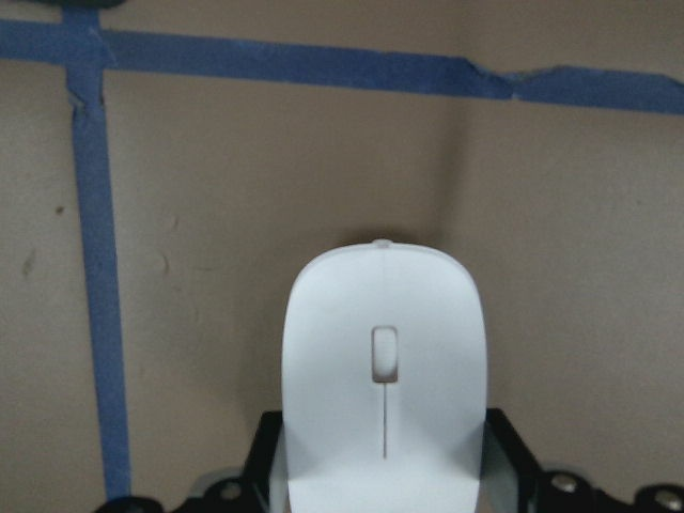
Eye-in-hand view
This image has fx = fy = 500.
Estimate depth: the surface at x=96, y=389.
A) 2cm
B) 17cm
C) 4cm
D) 8cm
B) 17cm
Find the distance between the surface at x=535, y=371 and the camera.
A) 4cm
B) 16cm
C) 8cm
D) 34cm
B) 16cm
Find the depth of the surface at x=376, y=302.
A) 30cm
B) 14cm
B) 14cm
How far does the camera sit from the surface at x=120, y=67?
A) 22cm
B) 14cm
B) 14cm
From the camera, how far is the surface at x=435, y=440?
A) 26cm
B) 8cm
C) 14cm
C) 14cm
Checking: how far is the surface at x=515, y=111 from my camera right now?
A) 64cm
B) 30cm
C) 14cm
D) 6cm
C) 14cm
How far does the surface at x=230, y=39 lie from the point of view of this shot?
A) 9cm
B) 13cm
B) 13cm
